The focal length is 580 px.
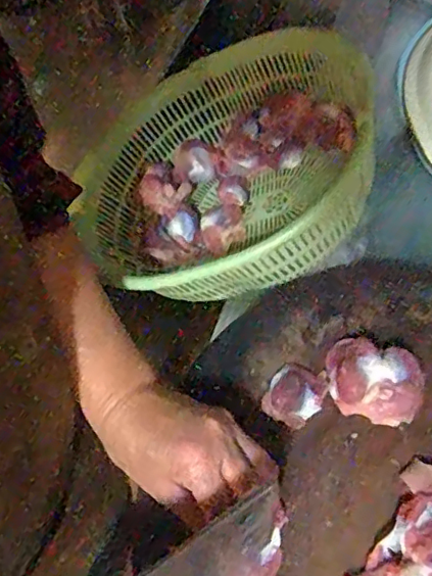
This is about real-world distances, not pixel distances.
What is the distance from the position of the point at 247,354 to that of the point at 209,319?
0.189ft

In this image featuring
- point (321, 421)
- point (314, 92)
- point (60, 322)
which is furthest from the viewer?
point (314, 92)

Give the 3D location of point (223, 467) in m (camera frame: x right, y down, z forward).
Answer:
(0.005, 0.109, 0.360)

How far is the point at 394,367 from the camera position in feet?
1.371

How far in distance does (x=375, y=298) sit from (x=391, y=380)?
0.324 ft

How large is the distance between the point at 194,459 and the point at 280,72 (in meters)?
0.396

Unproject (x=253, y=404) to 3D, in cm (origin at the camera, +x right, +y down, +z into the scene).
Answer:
(2.9, 8.7, 43.7)

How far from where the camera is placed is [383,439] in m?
0.424

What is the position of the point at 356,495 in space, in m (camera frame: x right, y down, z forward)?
(0.101, 0.148, 0.412)

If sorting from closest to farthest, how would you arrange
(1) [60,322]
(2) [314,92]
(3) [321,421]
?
(1) [60,322] → (3) [321,421] → (2) [314,92]

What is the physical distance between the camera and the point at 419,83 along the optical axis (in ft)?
1.602

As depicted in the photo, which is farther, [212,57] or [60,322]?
[212,57]

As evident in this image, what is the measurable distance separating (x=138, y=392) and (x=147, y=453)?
0.040 m

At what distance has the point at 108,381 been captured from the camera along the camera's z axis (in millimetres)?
391

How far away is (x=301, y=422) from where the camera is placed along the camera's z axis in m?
0.430

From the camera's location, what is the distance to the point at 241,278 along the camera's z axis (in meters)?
0.445

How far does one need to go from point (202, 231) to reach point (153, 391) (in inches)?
8.11

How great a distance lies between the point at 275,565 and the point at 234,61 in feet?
1.544

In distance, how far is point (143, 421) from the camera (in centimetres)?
38.0

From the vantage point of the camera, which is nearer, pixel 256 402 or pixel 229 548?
pixel 229 548

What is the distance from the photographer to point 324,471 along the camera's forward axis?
16.55 inches

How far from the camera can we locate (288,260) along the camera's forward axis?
434 mm
